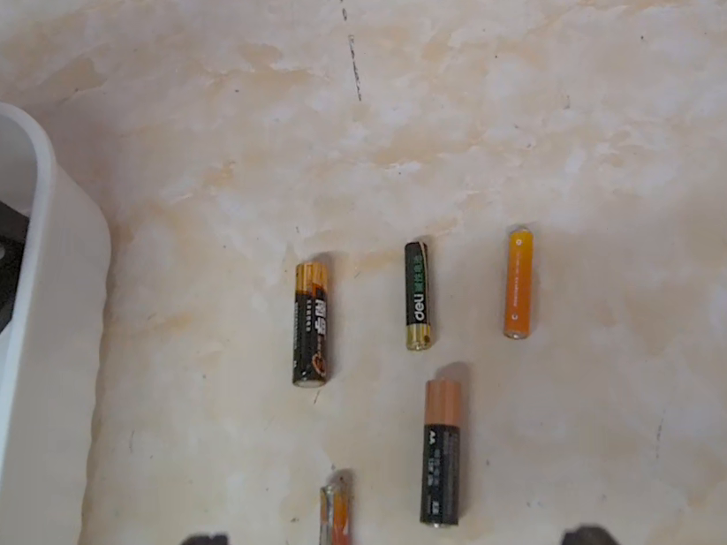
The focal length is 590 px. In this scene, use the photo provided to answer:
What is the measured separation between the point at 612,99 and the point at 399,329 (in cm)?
14.6

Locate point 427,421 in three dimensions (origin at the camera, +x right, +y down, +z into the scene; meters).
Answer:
(0.026, 0.053, 0.232)

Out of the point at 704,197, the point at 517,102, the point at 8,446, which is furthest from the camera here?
the point at 517,102

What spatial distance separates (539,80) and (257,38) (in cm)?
16.0

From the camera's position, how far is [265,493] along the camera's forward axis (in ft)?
0.804

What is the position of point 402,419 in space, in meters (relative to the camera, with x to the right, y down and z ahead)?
(0.017, 0.055, 0.244)

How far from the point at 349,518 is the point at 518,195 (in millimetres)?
148

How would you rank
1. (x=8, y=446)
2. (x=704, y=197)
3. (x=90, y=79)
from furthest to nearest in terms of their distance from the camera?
(x=90, y=79)
(x=704, y=197)
(x=8, y=446)

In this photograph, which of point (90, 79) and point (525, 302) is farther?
point (90, 79)

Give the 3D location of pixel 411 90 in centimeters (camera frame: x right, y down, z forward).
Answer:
(2.6, -8.8, 30.2)

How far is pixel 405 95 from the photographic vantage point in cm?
30.2

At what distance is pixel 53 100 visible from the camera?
1.150 feet

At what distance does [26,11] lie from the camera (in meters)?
0.386

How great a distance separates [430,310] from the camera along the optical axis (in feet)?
0.846

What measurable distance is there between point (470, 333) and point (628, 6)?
0.182 m

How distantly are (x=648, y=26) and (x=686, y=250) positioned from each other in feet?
0.379

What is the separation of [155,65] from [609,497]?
31.0 centimetres

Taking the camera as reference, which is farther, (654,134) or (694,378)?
(654,134)

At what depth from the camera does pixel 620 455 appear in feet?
0.731

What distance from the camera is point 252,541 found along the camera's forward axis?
0.239m

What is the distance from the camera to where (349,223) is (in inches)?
11.07

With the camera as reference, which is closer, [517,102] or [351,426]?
[351,426]

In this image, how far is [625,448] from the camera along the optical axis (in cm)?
22.4
